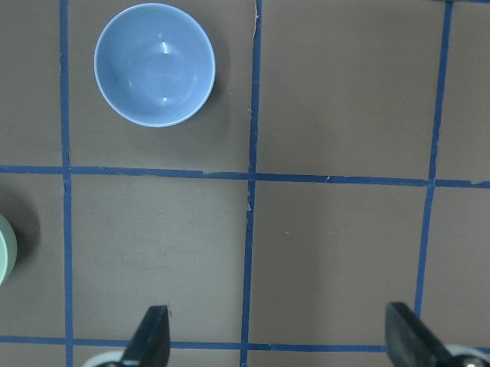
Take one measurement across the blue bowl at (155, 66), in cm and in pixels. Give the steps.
Actual size ≈ 13.4 cm
Opposite edges: (94, 64), (214, 64)
Size in pixels = 214 - 94 = 120 px
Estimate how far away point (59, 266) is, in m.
0.477
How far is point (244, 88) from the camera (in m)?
0.457
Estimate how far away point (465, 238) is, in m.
0.488
